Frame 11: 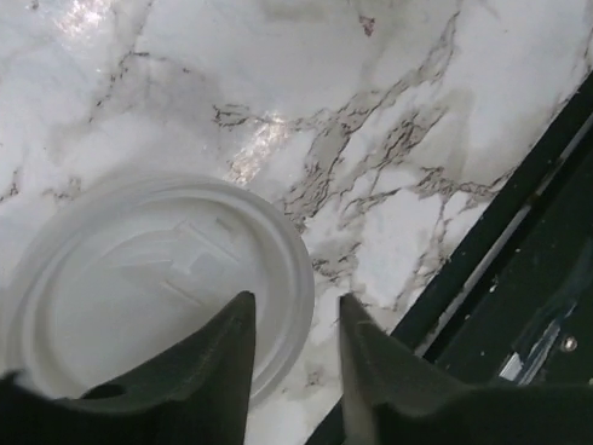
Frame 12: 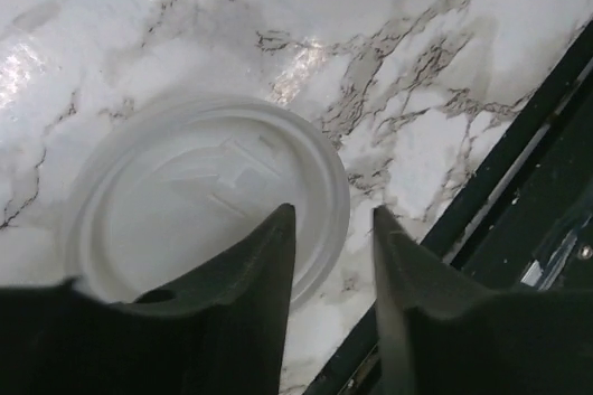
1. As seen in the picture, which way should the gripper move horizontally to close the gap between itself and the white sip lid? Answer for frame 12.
Left.
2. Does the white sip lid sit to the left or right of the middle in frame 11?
Left.
